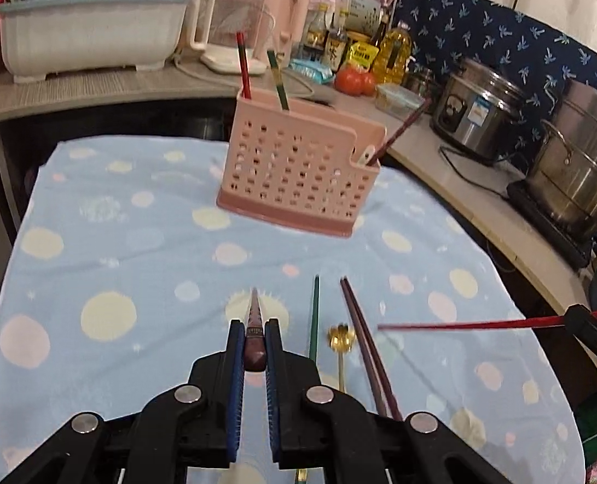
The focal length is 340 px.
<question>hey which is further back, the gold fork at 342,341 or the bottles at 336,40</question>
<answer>The bottles.</answer>
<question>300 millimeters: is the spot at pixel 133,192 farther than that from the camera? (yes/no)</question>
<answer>Yes.</answer>
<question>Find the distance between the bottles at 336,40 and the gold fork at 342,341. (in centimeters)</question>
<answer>Approx. 107.4 centimeters.</answer>
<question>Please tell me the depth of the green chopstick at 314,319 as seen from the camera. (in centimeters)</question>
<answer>Approx. 33.2 centimeters.</answer>
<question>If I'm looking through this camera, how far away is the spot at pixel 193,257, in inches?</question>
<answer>Approx. 13.6 inches.</answer>
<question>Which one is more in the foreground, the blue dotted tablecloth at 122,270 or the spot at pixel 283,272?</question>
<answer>The blue dotted tablecloth at 122,270.</answer>
